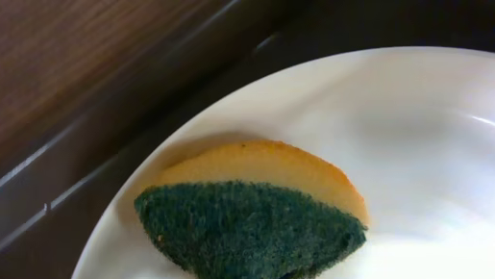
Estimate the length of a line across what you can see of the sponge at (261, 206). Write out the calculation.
True size ≈ 4.7 cm
Edges: (180, 266), (325, 161)
Size in pixels = √((325 − 180)² + (266 − 161)²) = 179 px
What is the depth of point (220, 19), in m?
0.100
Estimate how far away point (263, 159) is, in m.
0.081
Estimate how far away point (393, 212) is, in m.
0.098
